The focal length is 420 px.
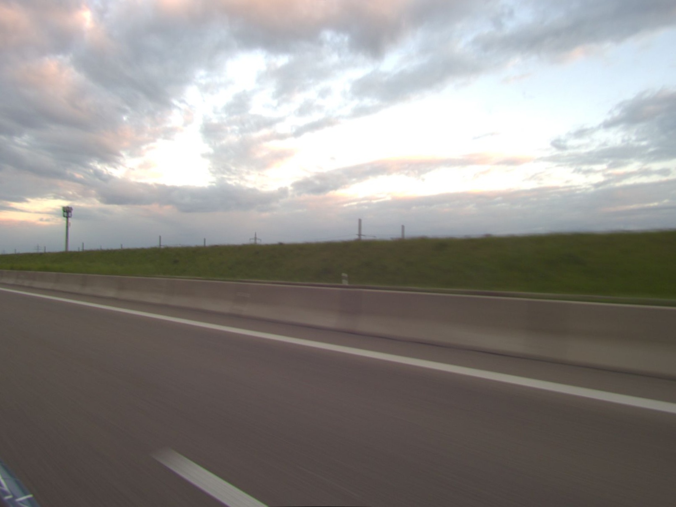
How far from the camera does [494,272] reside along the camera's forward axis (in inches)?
1123

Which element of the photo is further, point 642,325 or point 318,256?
point 318,256

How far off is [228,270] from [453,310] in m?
42.6

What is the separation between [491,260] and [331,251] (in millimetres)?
16313

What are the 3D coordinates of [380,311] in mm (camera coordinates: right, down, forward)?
(777, 1023, 7756)

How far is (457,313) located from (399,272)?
26146mm

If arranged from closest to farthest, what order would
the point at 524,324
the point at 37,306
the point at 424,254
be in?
the point at 524,324, the point at 37,306, the point at 424,254

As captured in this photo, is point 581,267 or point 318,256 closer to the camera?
point 581,267

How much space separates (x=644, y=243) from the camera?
1010 inches

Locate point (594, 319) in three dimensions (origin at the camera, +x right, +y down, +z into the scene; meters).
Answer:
(3.35, 0.84, 5.64)

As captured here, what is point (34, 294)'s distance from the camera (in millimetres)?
17989

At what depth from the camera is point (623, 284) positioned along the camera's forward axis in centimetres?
2328

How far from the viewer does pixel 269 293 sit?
32.1 feet

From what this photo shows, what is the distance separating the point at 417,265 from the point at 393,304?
25639 mm

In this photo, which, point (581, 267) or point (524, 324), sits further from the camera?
point (581, 267)

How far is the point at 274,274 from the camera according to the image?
136 feet

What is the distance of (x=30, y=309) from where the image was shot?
12434 millimetres

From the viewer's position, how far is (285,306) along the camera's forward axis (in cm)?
936

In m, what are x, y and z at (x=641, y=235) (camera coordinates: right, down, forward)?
(18.55, -1.04, 26.45)

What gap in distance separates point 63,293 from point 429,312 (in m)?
17.4

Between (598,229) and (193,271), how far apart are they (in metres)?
41.9

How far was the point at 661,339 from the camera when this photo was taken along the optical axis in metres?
5.19

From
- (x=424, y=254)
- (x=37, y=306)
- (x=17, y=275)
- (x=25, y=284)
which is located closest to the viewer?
(x=37, y=306)
